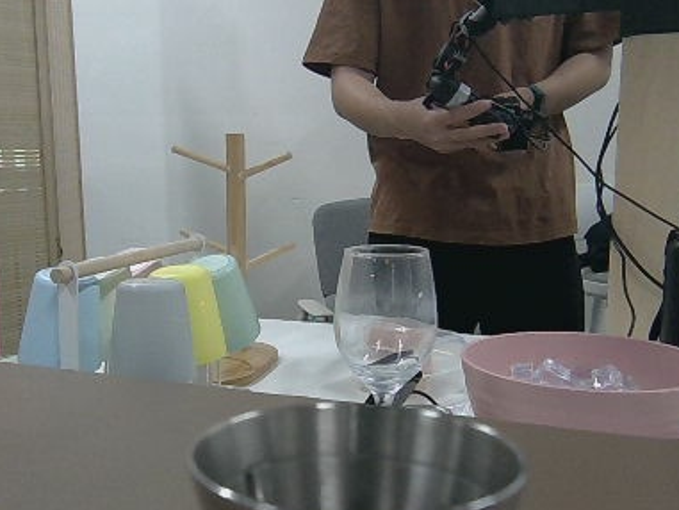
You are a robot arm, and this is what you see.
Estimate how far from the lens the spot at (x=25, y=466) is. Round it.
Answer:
43 cm.
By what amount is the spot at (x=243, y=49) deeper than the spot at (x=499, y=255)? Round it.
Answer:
108 cm.
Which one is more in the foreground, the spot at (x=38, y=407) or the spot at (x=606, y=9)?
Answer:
The spot at (x=38, y=407).
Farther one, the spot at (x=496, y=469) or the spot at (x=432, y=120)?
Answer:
The spot at (x=432, y=120).
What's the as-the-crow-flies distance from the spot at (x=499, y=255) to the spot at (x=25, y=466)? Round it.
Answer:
119 cm.
